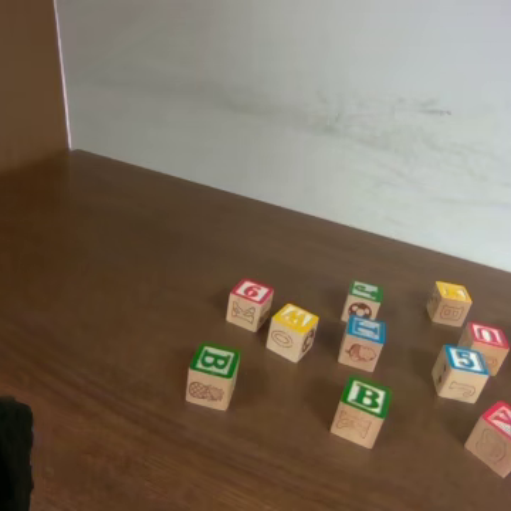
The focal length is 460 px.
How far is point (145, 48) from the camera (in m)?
0.636
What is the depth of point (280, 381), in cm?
35.2
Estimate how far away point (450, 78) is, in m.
0.517
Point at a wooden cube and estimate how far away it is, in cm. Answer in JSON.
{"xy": [212, 368], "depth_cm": 31.0}
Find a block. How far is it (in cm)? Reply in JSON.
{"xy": [361, 413], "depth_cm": 29.9}
